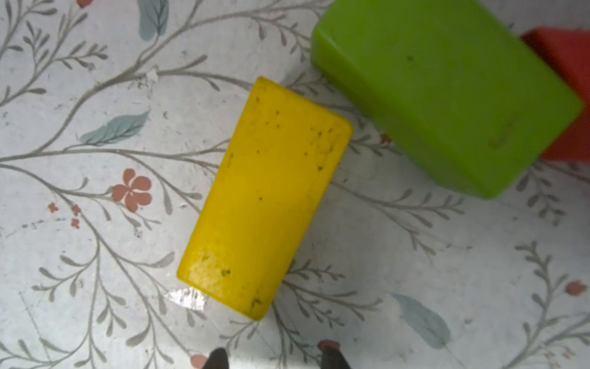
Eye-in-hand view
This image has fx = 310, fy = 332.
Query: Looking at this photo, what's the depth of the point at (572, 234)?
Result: Approximately 10.8 cm.
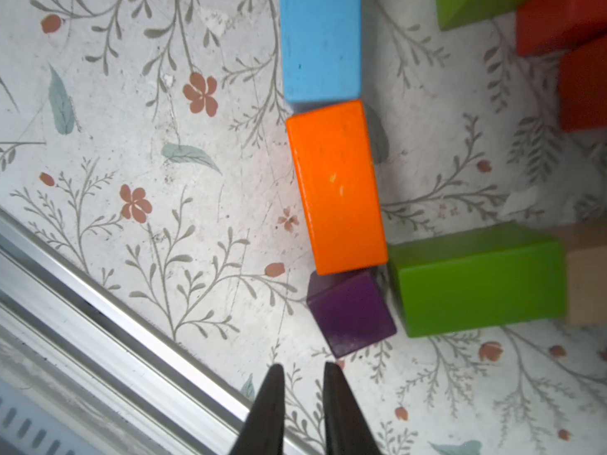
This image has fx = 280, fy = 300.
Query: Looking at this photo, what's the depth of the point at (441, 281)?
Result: Approximately 11.0 cm.
